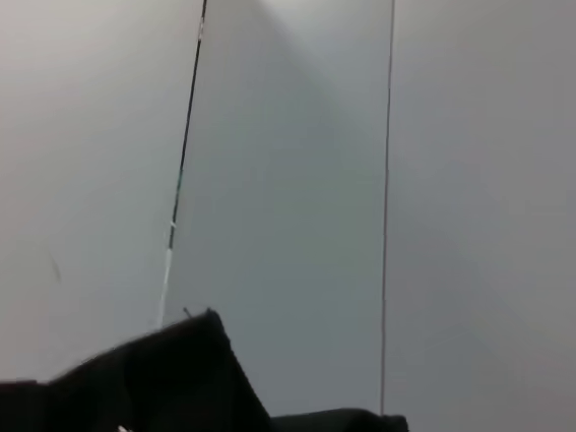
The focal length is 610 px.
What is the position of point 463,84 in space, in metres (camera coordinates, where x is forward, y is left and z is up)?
(0.701, -0.198, 0.148)

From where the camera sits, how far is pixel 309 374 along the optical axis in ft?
2.366

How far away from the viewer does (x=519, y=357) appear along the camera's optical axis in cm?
56.6

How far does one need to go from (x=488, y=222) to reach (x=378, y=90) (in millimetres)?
243

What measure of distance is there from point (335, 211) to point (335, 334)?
15.5 centimetres

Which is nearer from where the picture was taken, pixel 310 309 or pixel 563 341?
pixel 563 341

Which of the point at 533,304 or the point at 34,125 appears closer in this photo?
the point at 533,304

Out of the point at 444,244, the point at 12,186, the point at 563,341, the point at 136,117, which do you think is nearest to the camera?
the point at 563,341

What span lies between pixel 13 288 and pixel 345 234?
0.436m

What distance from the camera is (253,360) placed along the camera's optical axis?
78.8 centimetres

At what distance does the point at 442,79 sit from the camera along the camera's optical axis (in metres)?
0.723

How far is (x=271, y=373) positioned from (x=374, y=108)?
35.6cm

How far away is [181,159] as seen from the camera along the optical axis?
104.7 centimetres

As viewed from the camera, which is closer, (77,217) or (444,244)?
(444,244)

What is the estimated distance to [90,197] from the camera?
90.9cm

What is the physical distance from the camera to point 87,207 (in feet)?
2.963

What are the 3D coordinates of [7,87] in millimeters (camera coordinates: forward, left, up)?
(844, 382, 174)

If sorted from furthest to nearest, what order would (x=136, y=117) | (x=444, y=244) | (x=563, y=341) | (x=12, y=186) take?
(x=136, y=117) > (x=12, y=186) > (x=444, y=244) > (x=563, y=341)

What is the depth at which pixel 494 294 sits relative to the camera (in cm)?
60.2

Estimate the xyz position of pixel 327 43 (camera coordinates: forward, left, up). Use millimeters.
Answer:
(876, -56, 245)

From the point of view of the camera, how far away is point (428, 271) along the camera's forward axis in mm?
658

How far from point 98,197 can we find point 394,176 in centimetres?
45.1

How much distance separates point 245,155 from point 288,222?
15.9 centimetres
